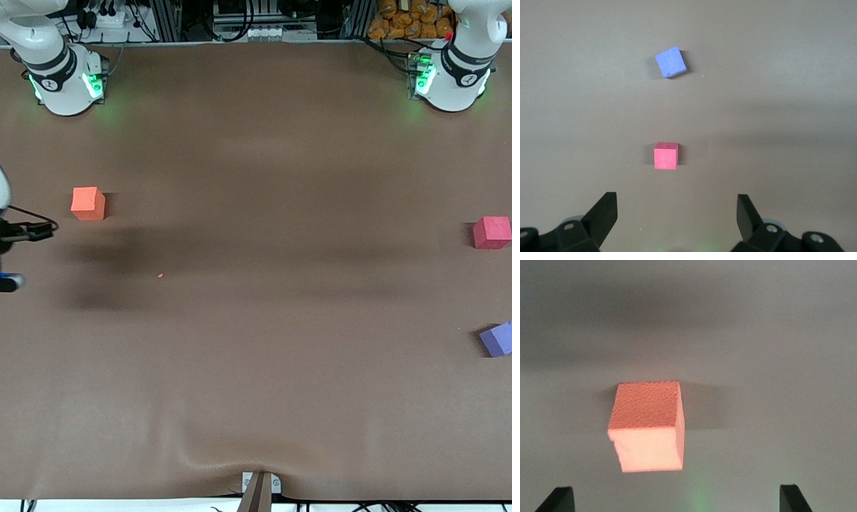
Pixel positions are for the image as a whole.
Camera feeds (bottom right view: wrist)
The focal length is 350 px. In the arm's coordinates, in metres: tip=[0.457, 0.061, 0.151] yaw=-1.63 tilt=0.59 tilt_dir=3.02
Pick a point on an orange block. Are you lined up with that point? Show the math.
Orange block: pixel (647, 425)
Spot straight below the gripper: (693, 310)
Error right in the image ≈ -0.038 m
Error up in the image ≈ -0.083 m
Image right, in the arm's axes = (cos(yaw), sin(yaw)) = (cos(-1.63), sin(-1.63)) = (-0.059, -0.998)
Image up, in the arm's axes = (-sin(yaw), cos(yaw)) = (0.998, -0.059)
Move = error right * image right + error up * image up = -0.038 * (-0.059, -0.998) + (-0.083) * (0.998, -0.059) = (-0.081, 0.043) m
Goal = tip + move = (0.457, 0.061) + (-0.081, 0.043) = (0.376, 0.104) m
Length of the move = sqrt((-0.081)^2 + 0.043^2) = 0.092 m
Lined up (within 0.02 m)? 0.092 >= 0.02, so no
